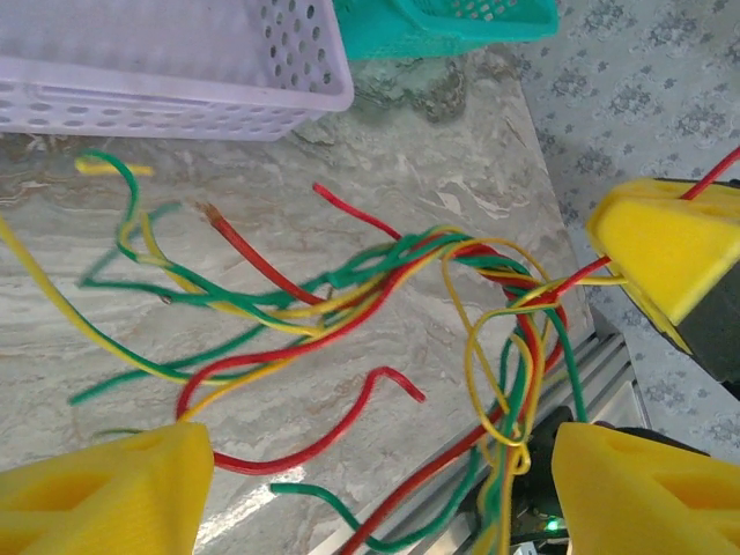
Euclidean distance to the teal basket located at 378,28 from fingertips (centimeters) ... 32.3
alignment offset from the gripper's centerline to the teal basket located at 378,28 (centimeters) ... 0.3 left, then 9.5 up
